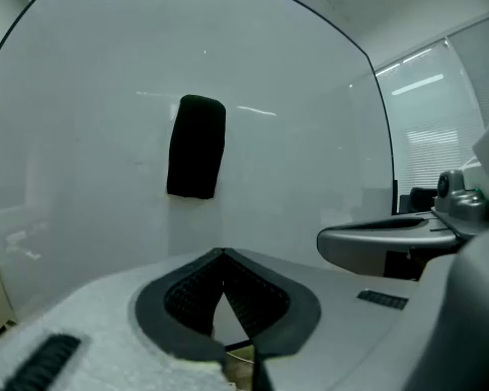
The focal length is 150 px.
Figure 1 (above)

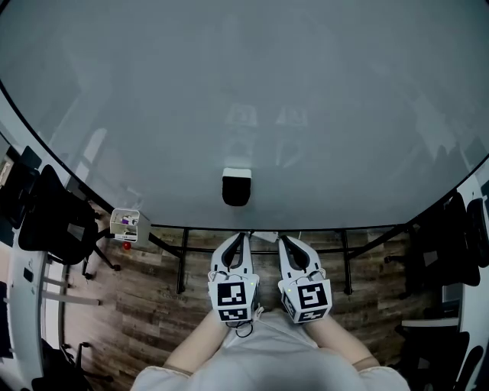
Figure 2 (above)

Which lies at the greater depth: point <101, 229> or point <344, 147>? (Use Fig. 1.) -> point <344, 147>
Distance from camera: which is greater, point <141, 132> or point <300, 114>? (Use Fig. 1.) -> point <300, 114>
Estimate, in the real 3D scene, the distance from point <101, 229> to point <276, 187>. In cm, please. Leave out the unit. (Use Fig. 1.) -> 23
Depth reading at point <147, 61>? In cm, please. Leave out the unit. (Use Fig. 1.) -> 13
